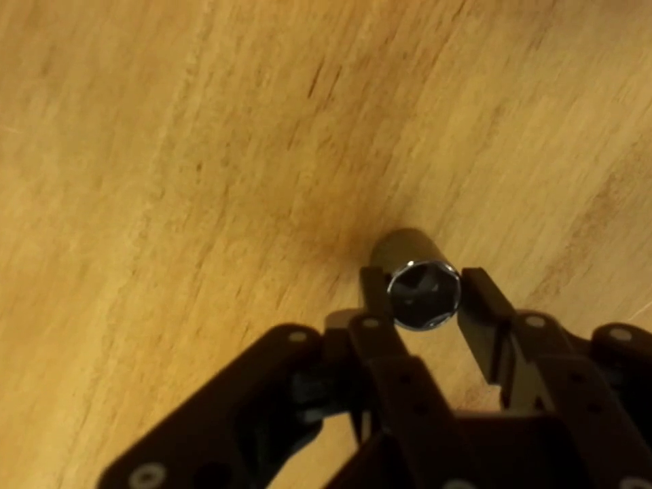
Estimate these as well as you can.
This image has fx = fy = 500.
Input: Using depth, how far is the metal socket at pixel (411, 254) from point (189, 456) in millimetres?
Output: 99 millimeters.
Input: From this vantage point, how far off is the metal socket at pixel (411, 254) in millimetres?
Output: 162 millimeters.
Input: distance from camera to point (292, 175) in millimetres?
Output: 167 millimeters.
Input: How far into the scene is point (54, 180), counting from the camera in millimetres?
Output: 159 millimeters.
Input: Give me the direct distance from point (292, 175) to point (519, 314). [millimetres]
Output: 84 millimeters.
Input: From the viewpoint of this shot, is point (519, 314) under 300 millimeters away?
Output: Yes.
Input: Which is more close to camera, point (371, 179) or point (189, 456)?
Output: Point (189, 456).
